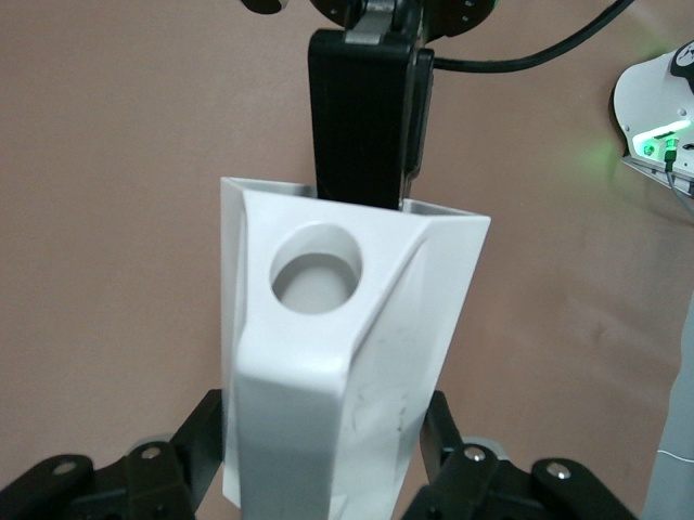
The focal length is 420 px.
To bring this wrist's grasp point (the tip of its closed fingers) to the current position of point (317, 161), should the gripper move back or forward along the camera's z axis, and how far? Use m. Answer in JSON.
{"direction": "forward", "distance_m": 0.020}

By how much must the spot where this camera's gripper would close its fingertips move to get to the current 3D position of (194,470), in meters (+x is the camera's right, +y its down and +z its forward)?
(-0.034, -0.003, -0.044)

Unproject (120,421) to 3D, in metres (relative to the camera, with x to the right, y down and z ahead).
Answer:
(-0.265, 0.182, 0.481)

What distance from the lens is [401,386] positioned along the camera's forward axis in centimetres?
12.7

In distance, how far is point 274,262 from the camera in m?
0.11

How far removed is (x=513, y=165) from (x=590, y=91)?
0.19 m

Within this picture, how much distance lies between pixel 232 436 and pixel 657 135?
2.545ft

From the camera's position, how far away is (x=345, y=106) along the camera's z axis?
164 mm

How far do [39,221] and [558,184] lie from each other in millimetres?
693

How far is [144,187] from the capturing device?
0.50 meters

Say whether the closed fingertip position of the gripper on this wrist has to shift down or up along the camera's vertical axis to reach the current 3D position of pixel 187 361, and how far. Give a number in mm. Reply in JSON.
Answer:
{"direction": "down", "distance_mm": 54}

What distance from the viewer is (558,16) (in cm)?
65.5

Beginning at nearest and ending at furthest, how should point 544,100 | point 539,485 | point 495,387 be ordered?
point 539,485
point 495,387
point 544,100

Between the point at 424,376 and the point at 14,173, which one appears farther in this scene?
the point at 14,173

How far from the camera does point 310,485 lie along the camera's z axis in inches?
4.35

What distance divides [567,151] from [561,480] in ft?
2.14

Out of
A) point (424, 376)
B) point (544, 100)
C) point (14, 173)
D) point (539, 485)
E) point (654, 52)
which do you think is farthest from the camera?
point (654, 52)

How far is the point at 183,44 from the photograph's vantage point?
0.52 metres

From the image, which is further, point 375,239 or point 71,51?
point 71,51

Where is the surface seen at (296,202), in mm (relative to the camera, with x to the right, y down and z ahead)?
(-14, -17, 112)

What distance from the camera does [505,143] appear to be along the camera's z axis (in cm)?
61.7

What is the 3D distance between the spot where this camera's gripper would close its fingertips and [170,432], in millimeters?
409

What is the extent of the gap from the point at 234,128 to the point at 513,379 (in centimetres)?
51.1

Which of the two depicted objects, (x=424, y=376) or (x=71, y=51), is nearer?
(x=424, y=376)

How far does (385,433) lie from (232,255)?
0.07 meters

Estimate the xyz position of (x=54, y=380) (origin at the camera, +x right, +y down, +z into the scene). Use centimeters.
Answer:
(-33.3, 13.1, 46.9)

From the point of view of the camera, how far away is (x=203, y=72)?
52.5 cm
